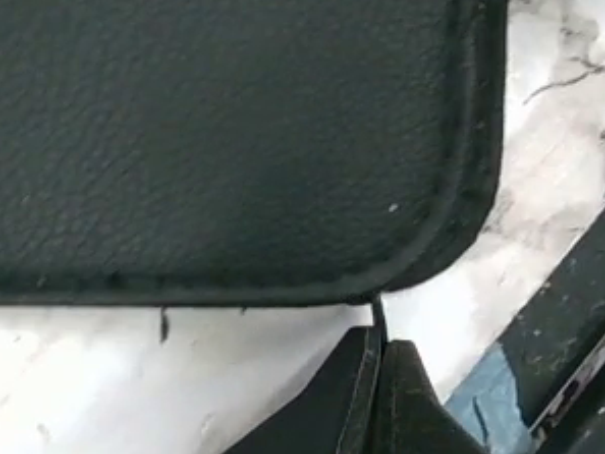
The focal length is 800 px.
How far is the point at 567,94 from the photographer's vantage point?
16.5 centimetres

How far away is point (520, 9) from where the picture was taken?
162mm

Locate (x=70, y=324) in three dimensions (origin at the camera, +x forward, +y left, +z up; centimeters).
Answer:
(14.9, 4.1, -1.8)

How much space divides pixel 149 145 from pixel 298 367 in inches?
2.03

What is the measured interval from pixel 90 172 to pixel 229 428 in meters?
0.06

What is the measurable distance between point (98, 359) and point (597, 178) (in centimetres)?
10.8

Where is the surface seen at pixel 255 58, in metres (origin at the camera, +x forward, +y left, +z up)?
(0.138, 0.007, 0.028)

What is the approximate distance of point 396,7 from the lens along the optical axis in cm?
13.9

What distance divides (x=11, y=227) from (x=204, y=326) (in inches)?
1.50

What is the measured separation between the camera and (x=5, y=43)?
0.14 metres

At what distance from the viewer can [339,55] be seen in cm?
13.9

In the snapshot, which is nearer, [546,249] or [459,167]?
[459,167]

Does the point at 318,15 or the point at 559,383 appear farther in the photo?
the point at 559,383

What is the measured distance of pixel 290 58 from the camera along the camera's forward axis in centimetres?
13.8

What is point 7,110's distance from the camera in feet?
0.45

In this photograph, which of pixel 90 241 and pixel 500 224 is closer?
pixel 90 241

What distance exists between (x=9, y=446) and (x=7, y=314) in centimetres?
2.4

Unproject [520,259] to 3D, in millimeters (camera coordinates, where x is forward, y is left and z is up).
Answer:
(165, -46, -7)

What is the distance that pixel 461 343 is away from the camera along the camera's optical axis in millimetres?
164

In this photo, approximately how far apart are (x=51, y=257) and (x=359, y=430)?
0.07 metres

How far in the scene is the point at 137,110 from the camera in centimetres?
13.8
